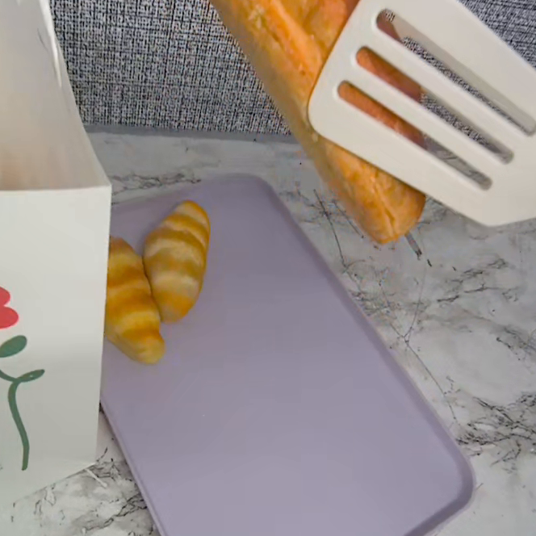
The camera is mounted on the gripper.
### How big is the croissant at pixel [180, 240] along its longest side?
~11.5 centimeters

### Work out how far the lilac tray at pixel [298, 465] is from the camera's viewpoint.
~44.7 centimeters

### In the real world, how wide is the croissant at pixel [180, 240]?
~5.5 centimeters

### I want to know how far the croissant at pixel [180, 240] is from the lilac tray at pixel [298, 465].
~21.0 centimeters

### If I'm looking through this camera, how far away is the croissant at pixel [180, 240]?
~49.4 centimeters

